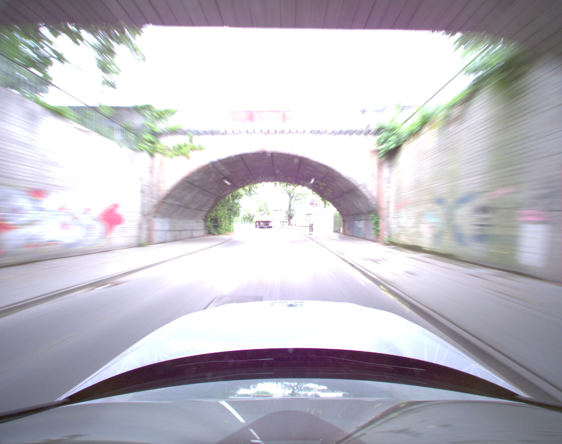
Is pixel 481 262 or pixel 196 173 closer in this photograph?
pixel 481 262

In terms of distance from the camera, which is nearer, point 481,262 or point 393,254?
point 481,262

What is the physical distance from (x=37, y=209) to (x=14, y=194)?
74 cm

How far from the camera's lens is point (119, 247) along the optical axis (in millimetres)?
10680

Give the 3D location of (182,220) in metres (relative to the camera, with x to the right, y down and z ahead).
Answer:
(-8.11, -0.05, 16.57)

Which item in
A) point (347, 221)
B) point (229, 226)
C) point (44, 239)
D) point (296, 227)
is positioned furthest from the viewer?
point (296, 227)

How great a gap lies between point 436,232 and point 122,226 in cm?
1461

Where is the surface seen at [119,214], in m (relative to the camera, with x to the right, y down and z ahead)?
(-8.50, -0.31, 10.80)

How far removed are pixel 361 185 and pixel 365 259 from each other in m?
6.28

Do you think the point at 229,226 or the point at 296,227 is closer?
the point at 229,226

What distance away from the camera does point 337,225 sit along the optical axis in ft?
80.6

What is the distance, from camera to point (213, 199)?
64.0 ft

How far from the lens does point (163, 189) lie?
12786 millimetres

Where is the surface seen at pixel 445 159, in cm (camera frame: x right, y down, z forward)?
(599, -224, 784)

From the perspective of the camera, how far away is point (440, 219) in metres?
7.94

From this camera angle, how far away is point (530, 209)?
500 centimetres

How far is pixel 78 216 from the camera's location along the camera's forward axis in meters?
8.63

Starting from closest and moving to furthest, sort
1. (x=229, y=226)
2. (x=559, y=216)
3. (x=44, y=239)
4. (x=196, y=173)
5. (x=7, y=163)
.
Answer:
(x=559, y=216), (x=7, y=163), (x=44, y=239), (x=196, y=173), (x=229, y=226)

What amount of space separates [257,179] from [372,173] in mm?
10503

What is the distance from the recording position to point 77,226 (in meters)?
8.58

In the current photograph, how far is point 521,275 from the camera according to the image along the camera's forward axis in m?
4.95

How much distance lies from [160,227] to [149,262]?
263 inches

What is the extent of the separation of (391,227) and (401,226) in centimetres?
106
